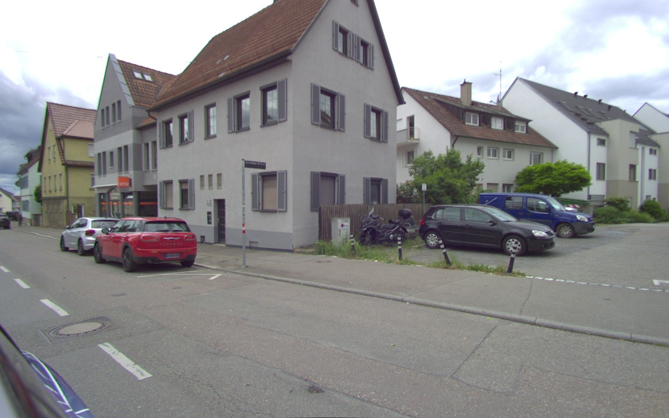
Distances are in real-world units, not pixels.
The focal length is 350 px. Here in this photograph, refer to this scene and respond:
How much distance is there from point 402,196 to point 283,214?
7.47 metres

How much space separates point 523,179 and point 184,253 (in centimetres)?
2545

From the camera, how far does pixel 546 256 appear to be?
32.1 ft

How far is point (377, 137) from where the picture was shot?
16473 mm

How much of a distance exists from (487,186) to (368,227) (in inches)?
735

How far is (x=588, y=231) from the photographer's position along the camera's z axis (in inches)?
534

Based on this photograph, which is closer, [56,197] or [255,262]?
[255,262]

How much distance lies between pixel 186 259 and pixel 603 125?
35664 millimetres

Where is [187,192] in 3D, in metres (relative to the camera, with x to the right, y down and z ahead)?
(-8.18, -0.86, 19.98)

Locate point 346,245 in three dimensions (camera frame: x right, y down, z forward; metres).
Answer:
(0.57, 1.20, 11.28)

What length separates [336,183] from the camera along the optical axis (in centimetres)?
1377

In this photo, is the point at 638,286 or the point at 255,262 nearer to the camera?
the point at 638,286

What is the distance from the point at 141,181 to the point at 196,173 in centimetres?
799

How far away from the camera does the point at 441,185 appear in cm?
1734

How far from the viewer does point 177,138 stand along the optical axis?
684 inches

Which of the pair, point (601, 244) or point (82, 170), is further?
point (82, 170)

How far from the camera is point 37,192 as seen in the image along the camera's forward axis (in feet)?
136

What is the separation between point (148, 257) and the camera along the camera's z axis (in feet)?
29.4

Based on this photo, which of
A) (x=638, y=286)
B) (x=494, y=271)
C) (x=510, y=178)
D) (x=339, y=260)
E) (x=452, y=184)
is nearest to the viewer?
(x=638, y=286)

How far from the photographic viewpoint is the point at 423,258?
386 inches

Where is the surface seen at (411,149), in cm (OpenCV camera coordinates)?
(673, -468, 2847)

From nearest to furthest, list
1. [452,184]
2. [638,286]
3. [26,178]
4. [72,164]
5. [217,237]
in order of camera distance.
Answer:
[638,286] < [217,237] < [452,184] < [72,164] < [26,178]

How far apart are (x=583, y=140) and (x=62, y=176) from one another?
151 ft
